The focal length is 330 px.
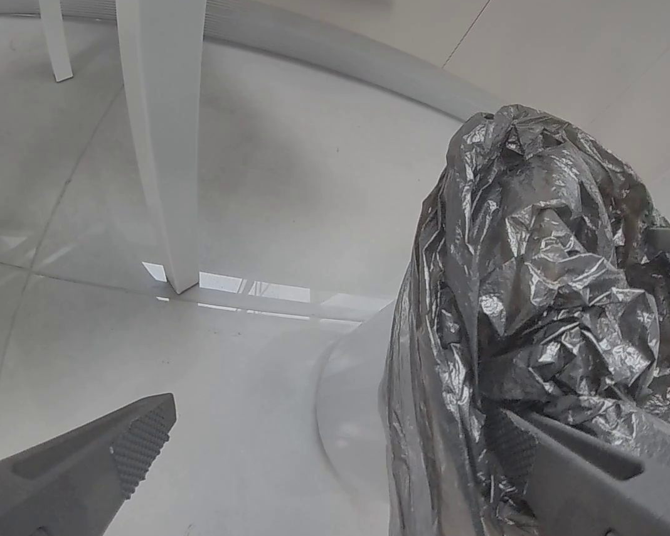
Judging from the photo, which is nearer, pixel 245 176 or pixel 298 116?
pixel 245 176

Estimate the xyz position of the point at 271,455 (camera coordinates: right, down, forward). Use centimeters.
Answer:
(-5.4, 16.7, 26.5)

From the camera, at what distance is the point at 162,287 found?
29.0 cm

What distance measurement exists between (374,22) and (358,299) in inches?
16.10

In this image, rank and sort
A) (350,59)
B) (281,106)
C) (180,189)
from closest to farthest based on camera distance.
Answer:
(180,189) < (281,106) < (350,59)

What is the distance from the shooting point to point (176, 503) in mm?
218

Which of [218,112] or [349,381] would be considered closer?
[349,381]

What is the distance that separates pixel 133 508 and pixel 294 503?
0.137 metres

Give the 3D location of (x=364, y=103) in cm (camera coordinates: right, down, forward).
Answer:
(5.4, -29.2, 53.8)

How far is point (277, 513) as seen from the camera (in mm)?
244

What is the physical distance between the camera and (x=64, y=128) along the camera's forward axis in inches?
12.06

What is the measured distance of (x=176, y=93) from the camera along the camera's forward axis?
0.113 m

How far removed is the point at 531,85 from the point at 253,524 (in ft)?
2.466

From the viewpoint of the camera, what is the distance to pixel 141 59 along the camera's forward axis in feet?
0.297

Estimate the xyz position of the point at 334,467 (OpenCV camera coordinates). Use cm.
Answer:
(0.1, 18.7, 28.0)

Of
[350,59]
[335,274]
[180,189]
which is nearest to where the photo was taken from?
[180,189]

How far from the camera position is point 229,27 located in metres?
0.456

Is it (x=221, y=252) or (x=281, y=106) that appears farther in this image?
(x=281, y=106)

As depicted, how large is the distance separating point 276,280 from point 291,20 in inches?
15.92

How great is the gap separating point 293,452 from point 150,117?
28.2 centimetres

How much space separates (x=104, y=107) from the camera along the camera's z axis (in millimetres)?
340

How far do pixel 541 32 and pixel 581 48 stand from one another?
0.094 metres

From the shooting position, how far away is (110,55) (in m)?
0.377
